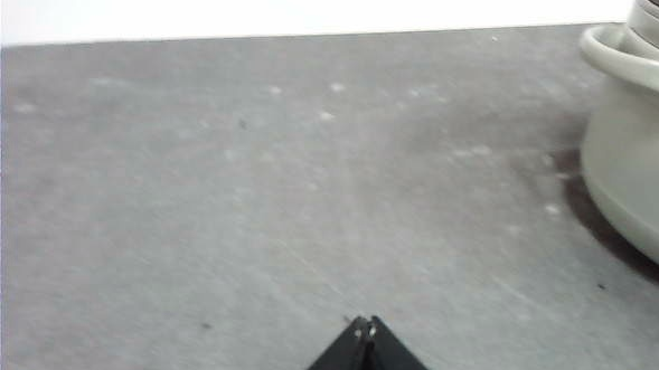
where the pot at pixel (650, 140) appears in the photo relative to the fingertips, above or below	Above
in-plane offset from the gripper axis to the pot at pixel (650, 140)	Right by 0.14m and up by 0.02m
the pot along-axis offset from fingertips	0.14m
